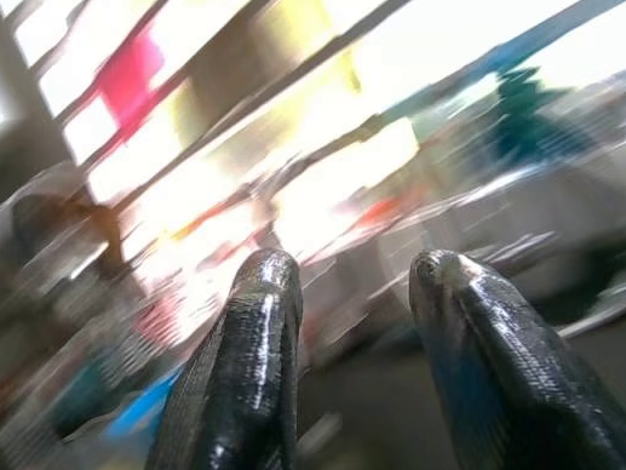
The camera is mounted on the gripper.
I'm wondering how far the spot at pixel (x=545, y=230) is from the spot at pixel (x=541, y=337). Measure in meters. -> About 0.448 m.
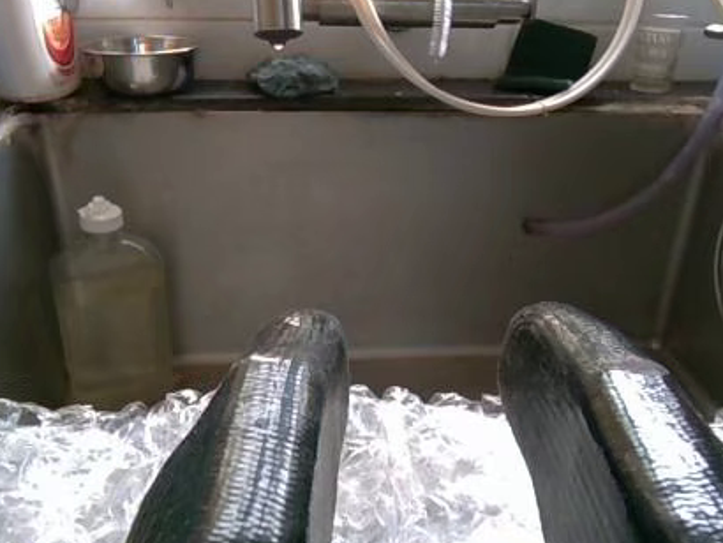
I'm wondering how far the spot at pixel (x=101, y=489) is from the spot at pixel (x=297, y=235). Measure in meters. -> About 0.444 m.
